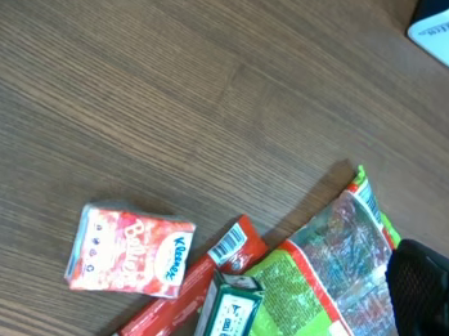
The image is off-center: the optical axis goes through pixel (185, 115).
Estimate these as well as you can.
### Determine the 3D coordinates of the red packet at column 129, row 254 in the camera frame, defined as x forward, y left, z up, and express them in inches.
(10.2, 1.3, -3.4)

